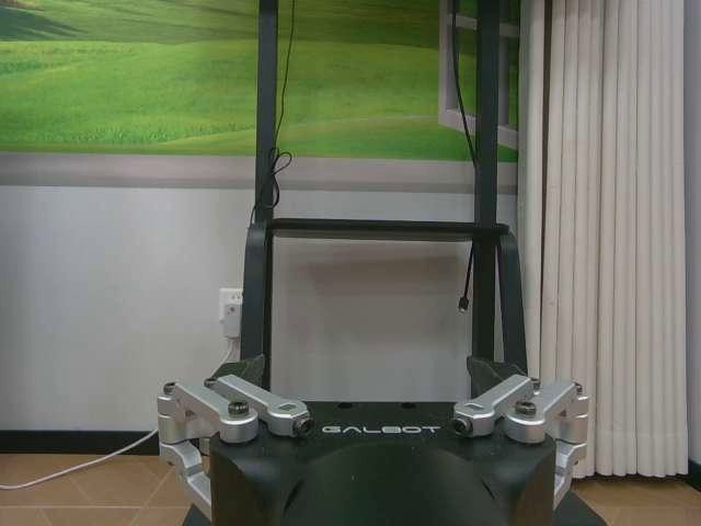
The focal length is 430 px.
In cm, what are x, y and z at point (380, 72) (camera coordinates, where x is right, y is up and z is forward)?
(9.2, 50.3, 111.4)

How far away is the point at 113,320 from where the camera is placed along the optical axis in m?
1.10

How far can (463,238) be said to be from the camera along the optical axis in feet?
3.17

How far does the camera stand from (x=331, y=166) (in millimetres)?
1115

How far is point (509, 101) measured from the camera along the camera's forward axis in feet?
3.68

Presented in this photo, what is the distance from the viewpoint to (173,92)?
3.604 feet

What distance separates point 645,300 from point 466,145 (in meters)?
0.57

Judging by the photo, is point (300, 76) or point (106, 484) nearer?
point (106, 484)

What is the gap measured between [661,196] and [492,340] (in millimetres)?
517

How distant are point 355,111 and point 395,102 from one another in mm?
109

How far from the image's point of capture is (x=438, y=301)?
3.698 feet

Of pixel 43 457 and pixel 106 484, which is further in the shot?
pixel 43 457

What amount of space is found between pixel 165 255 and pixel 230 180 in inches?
10.11

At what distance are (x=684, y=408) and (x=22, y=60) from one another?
183.5cm

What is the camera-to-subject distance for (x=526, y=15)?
1.04m

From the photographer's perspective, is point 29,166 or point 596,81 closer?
point 596,81

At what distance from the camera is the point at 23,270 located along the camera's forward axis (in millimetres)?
1094

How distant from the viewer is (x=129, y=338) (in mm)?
1105

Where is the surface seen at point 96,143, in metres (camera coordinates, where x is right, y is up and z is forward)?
(-0.638, 0.316, 1.094)

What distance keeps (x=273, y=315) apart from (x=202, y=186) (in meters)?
0.38

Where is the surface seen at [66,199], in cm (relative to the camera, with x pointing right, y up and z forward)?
(-71.7, 16.9, 109.4)
